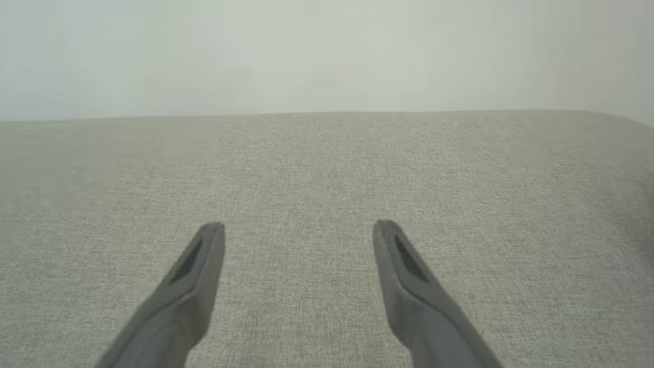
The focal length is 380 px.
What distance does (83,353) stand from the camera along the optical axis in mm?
161

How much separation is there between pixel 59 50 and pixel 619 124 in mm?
738

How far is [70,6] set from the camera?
53.5 centimetres

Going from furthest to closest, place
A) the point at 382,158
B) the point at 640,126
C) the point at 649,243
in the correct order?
the point at 640,126 → the point at 382,158 → the point at 649,243

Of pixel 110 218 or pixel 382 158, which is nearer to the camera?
pixel 110 218

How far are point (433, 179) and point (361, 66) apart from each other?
12.97 inches

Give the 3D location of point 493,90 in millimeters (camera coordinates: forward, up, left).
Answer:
(577, 137, -245)

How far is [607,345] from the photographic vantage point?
6.74 inches

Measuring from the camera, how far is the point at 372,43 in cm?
55.2

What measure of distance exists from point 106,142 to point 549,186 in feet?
1.227

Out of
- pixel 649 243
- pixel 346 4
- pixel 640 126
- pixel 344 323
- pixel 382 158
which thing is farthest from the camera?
pixel 346 4

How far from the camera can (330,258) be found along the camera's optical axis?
8.39 inches

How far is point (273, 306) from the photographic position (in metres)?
0.185

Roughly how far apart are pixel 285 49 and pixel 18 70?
0.421 meters

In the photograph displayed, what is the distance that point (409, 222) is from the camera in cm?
24.2

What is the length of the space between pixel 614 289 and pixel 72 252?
30.9cm

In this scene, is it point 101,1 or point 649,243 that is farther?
point 101,1

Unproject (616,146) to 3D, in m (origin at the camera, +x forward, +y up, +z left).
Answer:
(0.346, 0.033, -0.260)

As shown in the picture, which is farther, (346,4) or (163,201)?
(346,4)

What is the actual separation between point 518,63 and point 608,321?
0.464 meters

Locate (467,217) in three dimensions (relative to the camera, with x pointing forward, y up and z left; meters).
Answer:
(0.247, -0.022, -0.092)

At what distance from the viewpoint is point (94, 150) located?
32.9 centimetres

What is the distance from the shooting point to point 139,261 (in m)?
0.209
